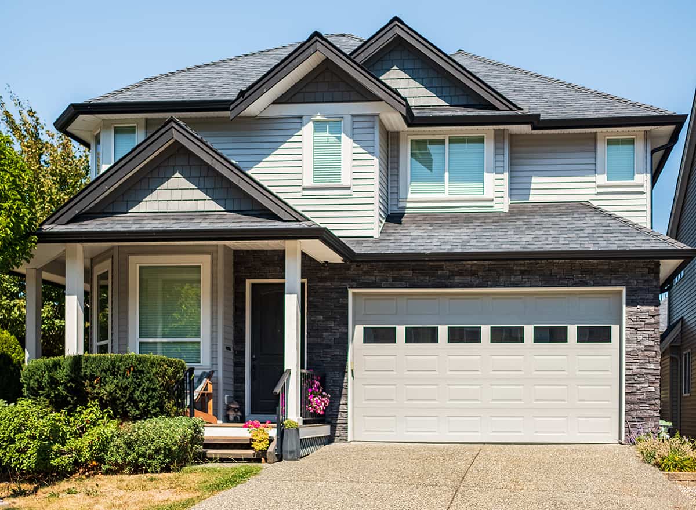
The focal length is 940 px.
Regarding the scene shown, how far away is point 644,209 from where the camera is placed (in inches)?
683

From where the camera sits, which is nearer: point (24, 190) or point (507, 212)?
point (24, 190)

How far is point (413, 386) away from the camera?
51.9ft

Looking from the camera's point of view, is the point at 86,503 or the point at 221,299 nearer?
the point at 86,503

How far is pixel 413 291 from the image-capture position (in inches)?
628

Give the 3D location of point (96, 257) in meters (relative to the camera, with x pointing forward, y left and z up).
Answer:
(16.41, 4.37, -0.05)

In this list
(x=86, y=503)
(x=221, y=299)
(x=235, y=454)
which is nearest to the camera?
(x=86, y=503)

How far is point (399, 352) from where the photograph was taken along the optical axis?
52.1 feet

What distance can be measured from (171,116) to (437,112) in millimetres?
4788

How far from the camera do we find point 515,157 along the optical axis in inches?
703

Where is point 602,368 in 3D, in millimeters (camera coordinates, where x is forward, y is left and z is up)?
(15492, -4188, -1863)

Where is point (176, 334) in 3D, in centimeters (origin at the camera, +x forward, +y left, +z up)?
(1552, 283, -131)

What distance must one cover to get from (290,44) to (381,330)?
760 cm

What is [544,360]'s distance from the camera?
15.6 m

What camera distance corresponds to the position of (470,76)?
17250 millimetres

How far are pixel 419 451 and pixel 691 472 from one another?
12.6 feet

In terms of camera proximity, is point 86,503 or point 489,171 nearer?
point 86,503

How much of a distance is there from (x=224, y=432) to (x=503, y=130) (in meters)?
7.80

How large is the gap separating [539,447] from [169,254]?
6.71 metres

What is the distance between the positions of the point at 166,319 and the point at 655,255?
7998 millimetres

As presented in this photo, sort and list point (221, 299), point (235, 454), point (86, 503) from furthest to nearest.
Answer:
point (221, 299)
point (235, 454)
point (86, 503)

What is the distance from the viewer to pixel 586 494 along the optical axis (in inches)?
416

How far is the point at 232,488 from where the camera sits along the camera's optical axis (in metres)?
10.8
